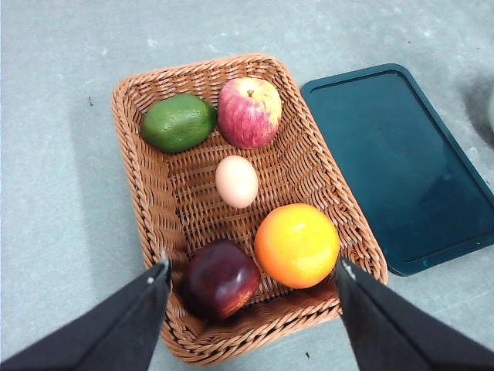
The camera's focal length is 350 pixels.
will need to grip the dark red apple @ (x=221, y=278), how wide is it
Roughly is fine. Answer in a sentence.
For the dark red apple @ (x=221, y=278), the width is 6 centimetres.

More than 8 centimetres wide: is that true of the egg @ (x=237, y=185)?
No.

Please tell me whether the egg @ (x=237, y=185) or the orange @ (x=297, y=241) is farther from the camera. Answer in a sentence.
Of the egg @ (x=237, y=185) and the orange @ (x=297, y=241), the one farther from the camera is the egg.

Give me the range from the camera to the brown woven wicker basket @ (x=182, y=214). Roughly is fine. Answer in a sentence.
The camera is separated from the brown woven wicker basket @ (x=182, y=214) by 37 centimetres.

